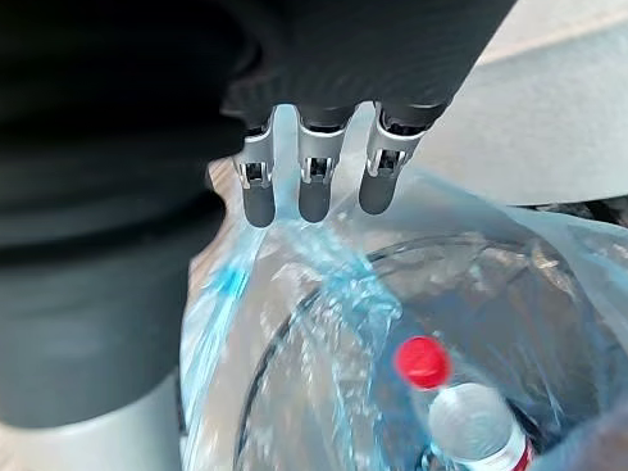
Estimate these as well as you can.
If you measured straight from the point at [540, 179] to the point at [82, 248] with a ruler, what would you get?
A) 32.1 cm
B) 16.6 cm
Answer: A)
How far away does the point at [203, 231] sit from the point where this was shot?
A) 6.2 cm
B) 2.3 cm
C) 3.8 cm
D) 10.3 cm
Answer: A)
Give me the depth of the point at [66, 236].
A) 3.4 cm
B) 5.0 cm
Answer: B)
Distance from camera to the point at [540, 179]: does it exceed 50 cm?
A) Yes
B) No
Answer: B)
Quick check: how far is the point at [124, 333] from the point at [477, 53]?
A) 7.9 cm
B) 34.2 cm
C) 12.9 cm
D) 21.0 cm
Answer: A)
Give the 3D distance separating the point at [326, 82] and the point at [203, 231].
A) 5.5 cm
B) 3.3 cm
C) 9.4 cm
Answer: B)
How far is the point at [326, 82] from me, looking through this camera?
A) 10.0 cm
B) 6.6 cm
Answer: B)
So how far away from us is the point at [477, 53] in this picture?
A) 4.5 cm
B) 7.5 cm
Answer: B)
